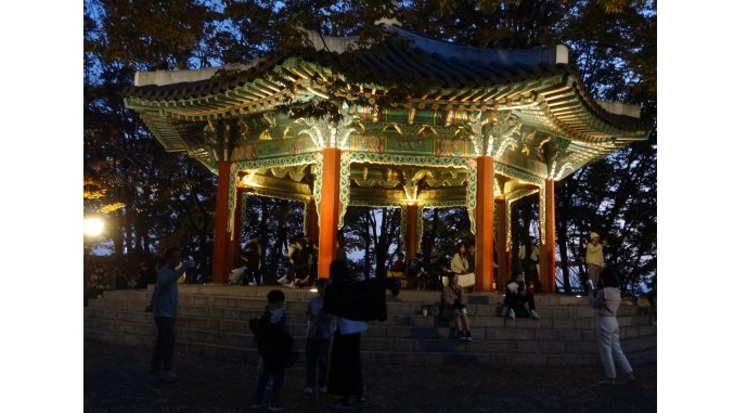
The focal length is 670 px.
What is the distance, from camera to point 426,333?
11145 mm

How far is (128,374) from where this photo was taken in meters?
8.82

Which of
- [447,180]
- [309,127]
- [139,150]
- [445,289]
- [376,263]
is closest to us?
[445,289]

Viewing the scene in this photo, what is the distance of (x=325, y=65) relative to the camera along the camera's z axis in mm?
11277

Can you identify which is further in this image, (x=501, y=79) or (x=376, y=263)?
(x=376, y=263)

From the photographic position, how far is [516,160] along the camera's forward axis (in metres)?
15.1

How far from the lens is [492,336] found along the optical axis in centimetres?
1122

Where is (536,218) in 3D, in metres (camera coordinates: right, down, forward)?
(6.99, 0.49, 27.54)

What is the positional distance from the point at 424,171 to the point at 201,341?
378 inches

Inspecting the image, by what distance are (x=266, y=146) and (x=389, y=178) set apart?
555cm

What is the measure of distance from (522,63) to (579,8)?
10657mm

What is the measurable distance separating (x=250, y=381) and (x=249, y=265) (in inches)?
309

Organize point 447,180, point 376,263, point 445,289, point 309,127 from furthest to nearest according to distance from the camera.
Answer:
point 376,263
point 447,180
point 309,127
point 445,289

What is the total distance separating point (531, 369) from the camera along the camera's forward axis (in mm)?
10167

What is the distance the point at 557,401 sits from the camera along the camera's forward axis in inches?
302

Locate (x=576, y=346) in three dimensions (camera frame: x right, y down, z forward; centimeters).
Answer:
(353, 236, 1122)

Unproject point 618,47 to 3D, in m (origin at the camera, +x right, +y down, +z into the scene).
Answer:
(6.29, -3.98, 16.65)

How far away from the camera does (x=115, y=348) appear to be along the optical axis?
38.8 ft

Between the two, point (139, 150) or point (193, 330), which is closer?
point (193, 330)

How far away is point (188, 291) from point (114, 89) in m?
14.9

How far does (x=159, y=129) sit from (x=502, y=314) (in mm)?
9791

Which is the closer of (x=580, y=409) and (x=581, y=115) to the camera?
(x=580, y=409)

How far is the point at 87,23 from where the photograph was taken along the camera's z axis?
24134mm
